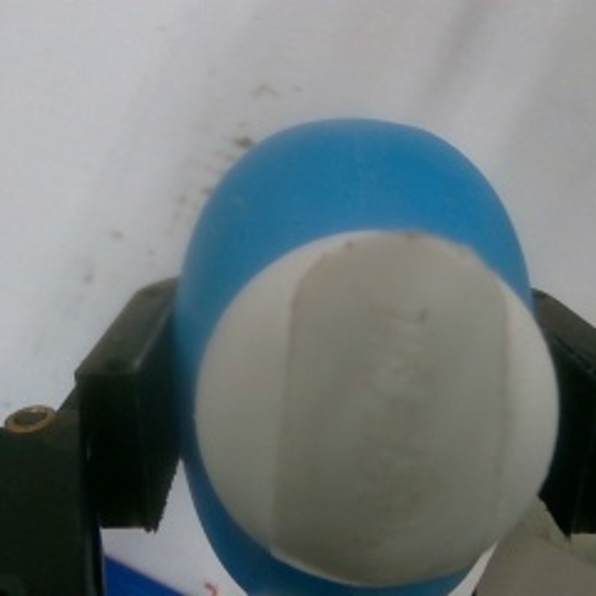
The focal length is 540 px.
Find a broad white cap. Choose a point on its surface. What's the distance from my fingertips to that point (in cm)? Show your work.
Where the fingertips would meet: at (332, 334), depth ≈ 11.4 cm
Broad white cap: at (376, 413), depth ≈ 6.3 cm
Ahead = object depth - fingertip depth = 6.3 - 11.4 = -5.1 cm
Right of the fingertips ≈ 0.1 cm
Down from the fingertips ≈ 0.6 cm
Total distance = √(ahead² + right² + down²) = √((-5.1)² + 0.1² + 0.6²) = 5.1 cm
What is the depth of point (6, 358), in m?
0.330
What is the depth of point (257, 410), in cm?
6.4
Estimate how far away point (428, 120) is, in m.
0.314
